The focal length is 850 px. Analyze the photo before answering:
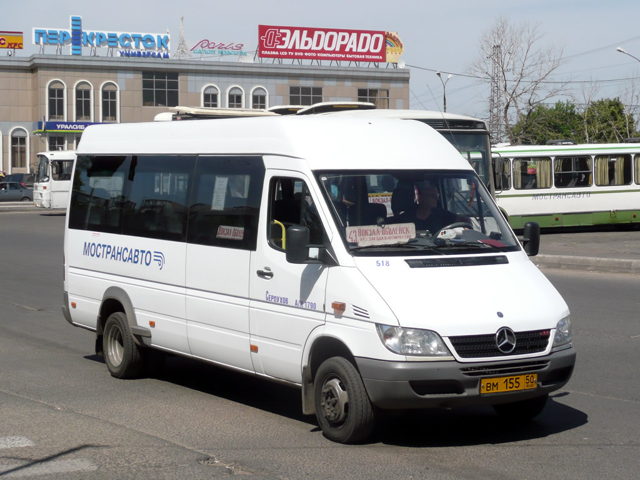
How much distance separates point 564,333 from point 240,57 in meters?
66.6

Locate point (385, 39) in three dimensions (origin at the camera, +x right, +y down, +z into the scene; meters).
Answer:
(5.37, -16.52, 70.00)

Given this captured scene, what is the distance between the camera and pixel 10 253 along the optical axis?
71.8ft

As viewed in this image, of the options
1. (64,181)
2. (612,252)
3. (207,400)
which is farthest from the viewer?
(64,181)

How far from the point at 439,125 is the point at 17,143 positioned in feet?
193

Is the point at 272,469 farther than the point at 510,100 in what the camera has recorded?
No

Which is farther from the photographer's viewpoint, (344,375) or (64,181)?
(64,181)

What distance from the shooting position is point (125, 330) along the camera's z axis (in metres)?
8.04

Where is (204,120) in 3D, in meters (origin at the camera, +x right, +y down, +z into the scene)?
(-1.03, -1.07, 7.64)

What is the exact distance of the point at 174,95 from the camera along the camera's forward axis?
68.9 metres

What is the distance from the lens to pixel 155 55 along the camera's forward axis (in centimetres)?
6762

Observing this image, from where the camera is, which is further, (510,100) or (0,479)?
(510,100)

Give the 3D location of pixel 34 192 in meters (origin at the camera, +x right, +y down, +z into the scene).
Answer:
(-13.64, -2.26, 40.69)

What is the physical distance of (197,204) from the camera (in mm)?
7336

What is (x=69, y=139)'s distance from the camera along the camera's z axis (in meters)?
66.2

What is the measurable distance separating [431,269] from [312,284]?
86cm

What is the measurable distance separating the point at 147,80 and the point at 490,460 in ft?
216

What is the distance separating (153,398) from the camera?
7.33 m

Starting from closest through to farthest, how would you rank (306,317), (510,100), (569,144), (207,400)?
(306,317)
(207,400)
(569,144)
(510,100)

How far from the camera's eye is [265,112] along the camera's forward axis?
11.7 meters

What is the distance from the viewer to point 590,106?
60.8m

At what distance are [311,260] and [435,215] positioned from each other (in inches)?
40.5

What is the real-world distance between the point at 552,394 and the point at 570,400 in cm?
24
